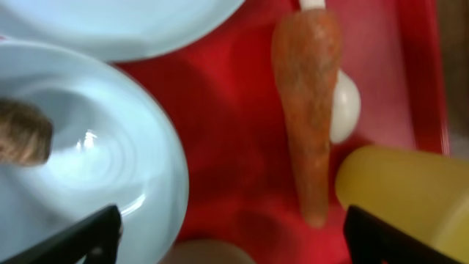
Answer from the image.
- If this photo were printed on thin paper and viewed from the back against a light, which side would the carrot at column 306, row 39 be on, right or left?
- Left.
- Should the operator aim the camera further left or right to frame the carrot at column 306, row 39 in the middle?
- Right.
